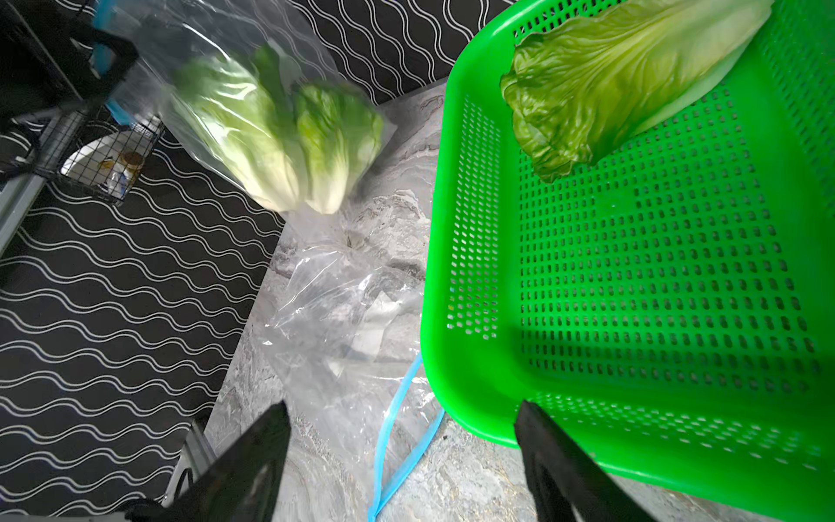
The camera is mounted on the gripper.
* **the cabbage at (598,78) along-axis offset from the gripper tips (m):** 0.178
* **the green basket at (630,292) along-axis offset from the gripper tips (m):** 0.132
* **EE vertical move in image to aim at the cabbage at (598,78):** up
* **left or right from the jaws to the green basket:** right
* **required lateral move for the cabbage at (598,78):** right
